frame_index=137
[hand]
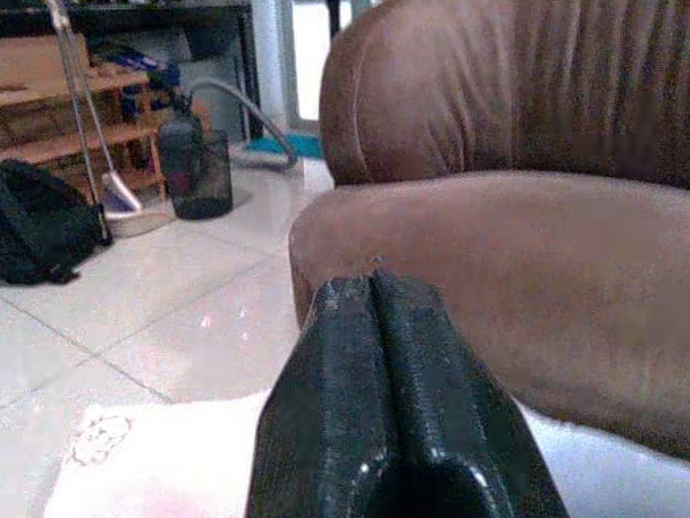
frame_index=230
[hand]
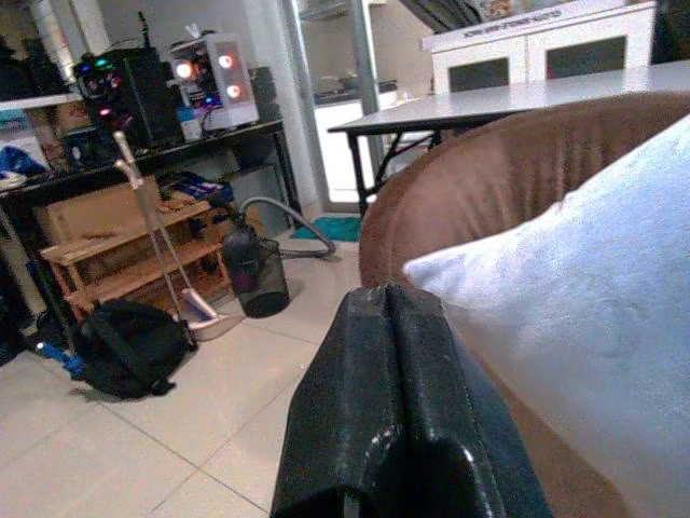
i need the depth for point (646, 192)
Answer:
215 mm.
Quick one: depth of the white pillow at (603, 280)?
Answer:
211 mm.
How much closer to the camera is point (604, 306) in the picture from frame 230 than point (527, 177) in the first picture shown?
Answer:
580 mm.
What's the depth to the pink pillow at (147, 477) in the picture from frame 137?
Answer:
602 mm.
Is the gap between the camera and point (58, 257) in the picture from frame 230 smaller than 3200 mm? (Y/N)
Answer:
Y.
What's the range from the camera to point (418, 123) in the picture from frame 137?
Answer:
794 mm.
